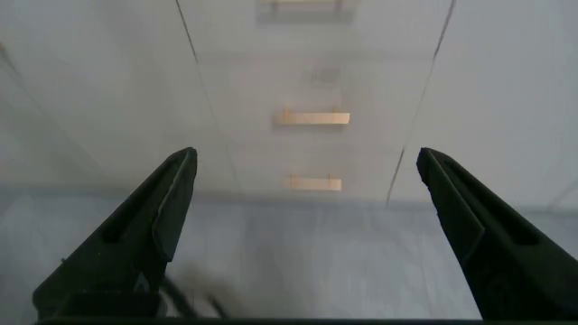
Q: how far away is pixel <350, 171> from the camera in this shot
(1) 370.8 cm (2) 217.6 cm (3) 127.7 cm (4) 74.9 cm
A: 4
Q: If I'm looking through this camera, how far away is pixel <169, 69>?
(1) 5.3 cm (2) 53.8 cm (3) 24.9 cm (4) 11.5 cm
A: 2
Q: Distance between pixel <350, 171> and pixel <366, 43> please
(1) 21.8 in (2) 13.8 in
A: 2
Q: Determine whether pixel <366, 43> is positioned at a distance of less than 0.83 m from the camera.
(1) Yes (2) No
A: 1
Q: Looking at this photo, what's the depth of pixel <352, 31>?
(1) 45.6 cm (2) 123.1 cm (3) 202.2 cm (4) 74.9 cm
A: 1
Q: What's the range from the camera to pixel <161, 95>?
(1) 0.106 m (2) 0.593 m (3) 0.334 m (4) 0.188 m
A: 2
